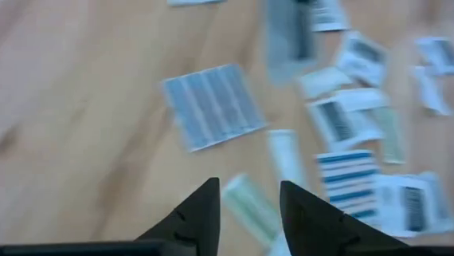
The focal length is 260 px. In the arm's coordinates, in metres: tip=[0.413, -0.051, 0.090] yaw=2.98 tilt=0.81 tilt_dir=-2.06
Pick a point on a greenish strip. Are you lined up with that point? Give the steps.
Greenish strip: pixel (247, 208)
Where the gripper would land if lowered straight down: (211, 215)
Error right in the image ≈ 0.026 m
Error up in the image ≈ 0.006 m
Image right, in the arm's axes = (cos(yaw), sin(yaw)) = (cos(2.98), sin(2.98)) = (-0.987, 0.161)
Image up, in the arm's axes = (-sin(yaw), cos(yaw)) = (-0.161, -0.987)
Move = error right · image right + error up · image up = 0.026 · (-0.987, 0.161) + 0.006 · (-0.161, -0.987) = (-0.027, -0.002) m
Goal = tip + move = (0.413, -0.051) + (-0.027, -0.002) = (0.386, -0.053) m
Length of the move = √((-0.027)² + (-0.002)²) = 0.027 m
Lined up (within 0.02 m)? 0.027 ≥ 0.02, so no
